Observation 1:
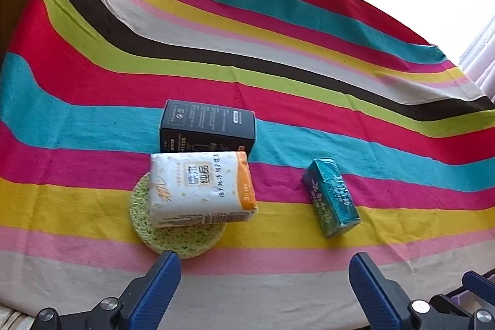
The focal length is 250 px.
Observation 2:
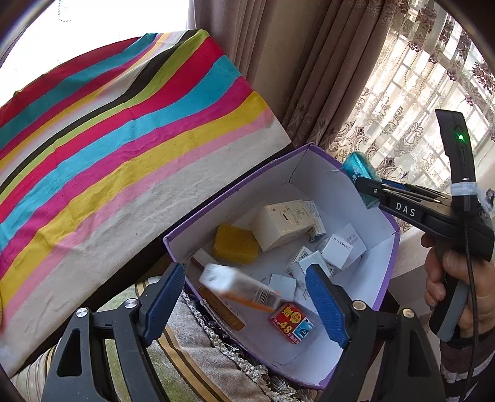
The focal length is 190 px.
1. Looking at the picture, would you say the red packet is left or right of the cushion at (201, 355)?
Right.
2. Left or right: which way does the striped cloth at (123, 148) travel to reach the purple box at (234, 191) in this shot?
Right.
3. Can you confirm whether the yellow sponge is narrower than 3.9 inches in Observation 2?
Yes.
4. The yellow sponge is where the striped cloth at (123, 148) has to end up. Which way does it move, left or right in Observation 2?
Right.
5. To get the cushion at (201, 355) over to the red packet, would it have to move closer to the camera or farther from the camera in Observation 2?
Farther.
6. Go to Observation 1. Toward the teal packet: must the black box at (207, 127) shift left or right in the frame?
Right.
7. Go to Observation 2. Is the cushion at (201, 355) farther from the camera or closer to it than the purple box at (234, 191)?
Closer.
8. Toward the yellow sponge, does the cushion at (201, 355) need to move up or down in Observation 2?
Up.
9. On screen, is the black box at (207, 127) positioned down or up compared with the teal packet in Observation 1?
Up.
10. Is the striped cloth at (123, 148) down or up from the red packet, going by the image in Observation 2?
Up.
